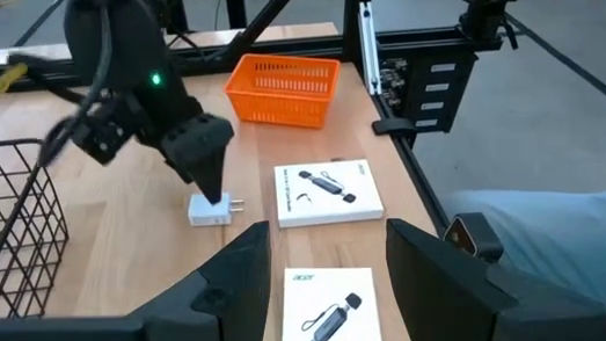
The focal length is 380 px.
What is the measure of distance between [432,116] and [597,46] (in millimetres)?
2475

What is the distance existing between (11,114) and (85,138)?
0.385 metres

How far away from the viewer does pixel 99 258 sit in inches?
15.09

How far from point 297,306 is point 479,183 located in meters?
1.448

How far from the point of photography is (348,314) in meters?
0.326

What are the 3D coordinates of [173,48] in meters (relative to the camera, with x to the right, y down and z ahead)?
(-0.241, -0.227, 0.684)

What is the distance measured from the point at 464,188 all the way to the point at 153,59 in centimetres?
151.8

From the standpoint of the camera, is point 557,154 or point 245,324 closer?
point 245,324

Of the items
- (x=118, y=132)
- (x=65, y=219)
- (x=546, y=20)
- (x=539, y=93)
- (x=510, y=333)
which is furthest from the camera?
(x=546, y=20)

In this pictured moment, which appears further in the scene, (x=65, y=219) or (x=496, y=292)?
(x=65, y=219)

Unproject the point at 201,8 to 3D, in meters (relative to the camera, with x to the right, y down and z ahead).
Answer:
(-0.802, -1.268, 2.892)

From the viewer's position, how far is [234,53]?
63.7cm

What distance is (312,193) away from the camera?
0.428 meters

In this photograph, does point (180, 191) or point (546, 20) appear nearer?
point (180, 191)

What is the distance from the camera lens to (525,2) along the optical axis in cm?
303.6

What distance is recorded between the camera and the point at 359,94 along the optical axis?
60.3cm

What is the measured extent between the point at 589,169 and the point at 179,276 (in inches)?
73.55

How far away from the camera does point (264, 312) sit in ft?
0.306

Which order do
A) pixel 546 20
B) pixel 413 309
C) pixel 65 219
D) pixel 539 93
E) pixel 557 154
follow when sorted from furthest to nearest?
1. pixel 546 20
2. pixel 539 93
3. pixel 557 154
4. pixel 65 219
5. pixel 413 309

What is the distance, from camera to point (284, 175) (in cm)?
44.8

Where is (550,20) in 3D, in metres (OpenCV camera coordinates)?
(1.826, -1.107, 2.789)

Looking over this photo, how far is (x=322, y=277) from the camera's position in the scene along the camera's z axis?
352 millimetres

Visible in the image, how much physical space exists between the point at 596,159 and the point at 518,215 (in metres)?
1.412
